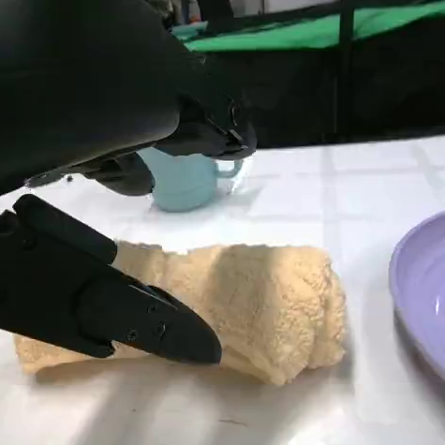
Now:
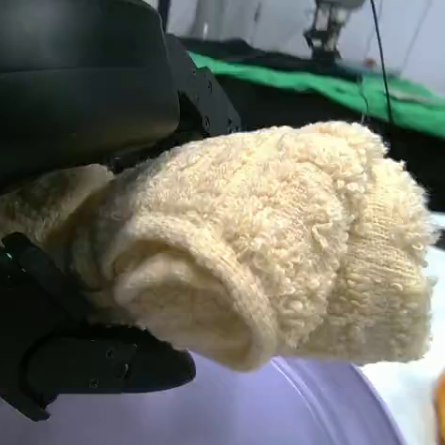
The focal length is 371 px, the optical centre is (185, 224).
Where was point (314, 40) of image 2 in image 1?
out of view
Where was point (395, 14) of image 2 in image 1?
out of view
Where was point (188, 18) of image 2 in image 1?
out of view
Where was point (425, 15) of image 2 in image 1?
out of view
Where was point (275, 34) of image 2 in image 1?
out of view
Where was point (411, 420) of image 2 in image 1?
out of view
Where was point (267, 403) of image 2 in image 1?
out of view
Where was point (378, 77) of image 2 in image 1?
out of view
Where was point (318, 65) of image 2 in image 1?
out of view
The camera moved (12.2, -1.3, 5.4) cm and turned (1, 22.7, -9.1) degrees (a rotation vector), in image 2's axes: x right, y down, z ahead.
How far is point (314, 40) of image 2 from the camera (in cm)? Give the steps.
Same point in image 1: out of view, so can't triangulate
Depth ≈ 105.1 cm
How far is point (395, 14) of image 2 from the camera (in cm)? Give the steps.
Same point in image 1: out of view, so can't triangulate
Depth ≈ 151.7 cm
